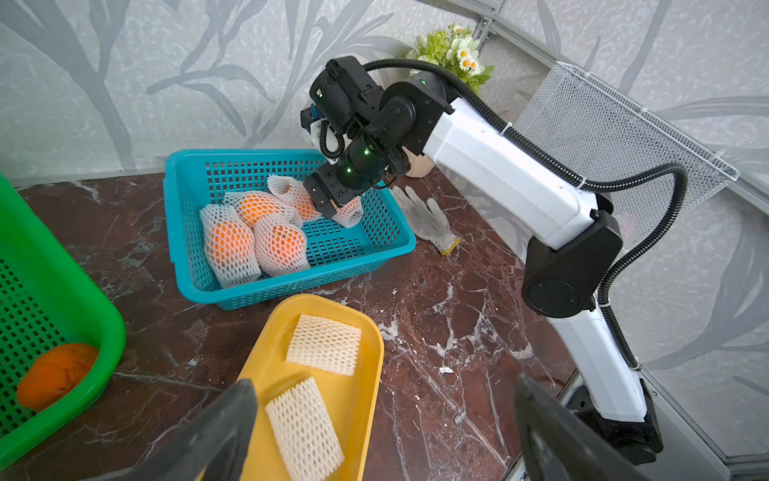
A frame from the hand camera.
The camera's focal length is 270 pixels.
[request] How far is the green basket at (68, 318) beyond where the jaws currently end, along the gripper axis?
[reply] Approximately 18.8 cm.
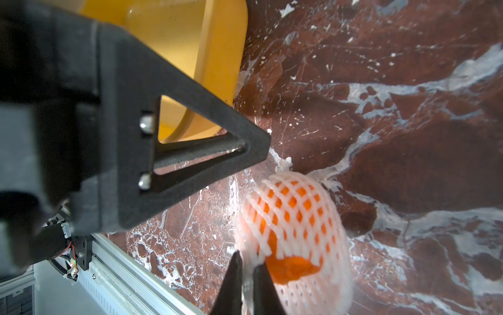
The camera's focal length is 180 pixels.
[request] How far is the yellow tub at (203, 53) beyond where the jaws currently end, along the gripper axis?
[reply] Approximately 6.8 cm.
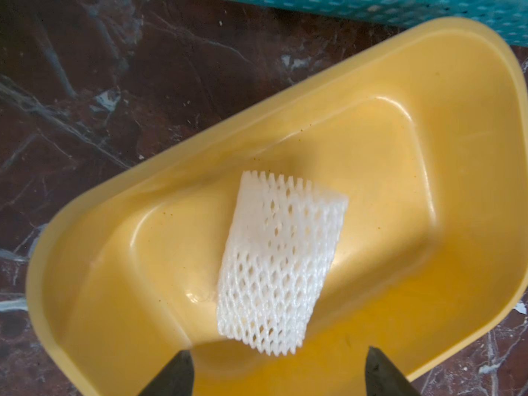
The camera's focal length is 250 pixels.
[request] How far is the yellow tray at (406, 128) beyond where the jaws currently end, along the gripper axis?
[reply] Approximately 12.5 cm.
